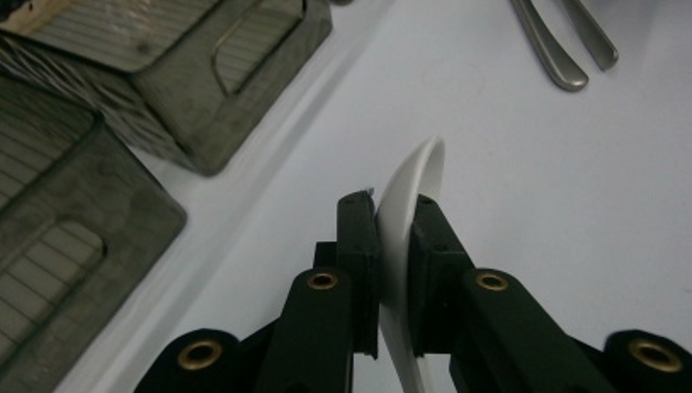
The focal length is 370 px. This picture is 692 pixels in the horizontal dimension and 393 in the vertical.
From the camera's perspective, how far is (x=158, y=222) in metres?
0.183

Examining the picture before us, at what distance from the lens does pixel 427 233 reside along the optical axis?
82mm

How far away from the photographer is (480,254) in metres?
0.174

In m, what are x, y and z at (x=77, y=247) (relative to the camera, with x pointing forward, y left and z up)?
(0.196, 0.143, -0.027)

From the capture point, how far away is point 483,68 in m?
0.236

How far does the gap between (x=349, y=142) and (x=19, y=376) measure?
0.595 ft

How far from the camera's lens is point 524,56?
23.7cm

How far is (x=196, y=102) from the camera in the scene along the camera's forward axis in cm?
17.9

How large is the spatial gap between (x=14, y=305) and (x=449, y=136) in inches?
9.55

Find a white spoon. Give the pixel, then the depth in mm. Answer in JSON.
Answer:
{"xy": [408, 187], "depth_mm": 98}

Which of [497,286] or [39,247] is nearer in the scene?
[497,286]

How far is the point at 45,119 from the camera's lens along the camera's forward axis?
0.190 metres

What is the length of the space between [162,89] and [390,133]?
0.120 meters

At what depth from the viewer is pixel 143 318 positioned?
0.177 meters

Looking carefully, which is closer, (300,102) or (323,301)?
(323,301)

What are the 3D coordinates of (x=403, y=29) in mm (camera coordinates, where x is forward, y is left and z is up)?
(264, -42, 120)

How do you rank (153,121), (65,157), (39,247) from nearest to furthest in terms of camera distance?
(65,157) < (153,121) < (39,247)

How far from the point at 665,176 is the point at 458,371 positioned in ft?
0.607
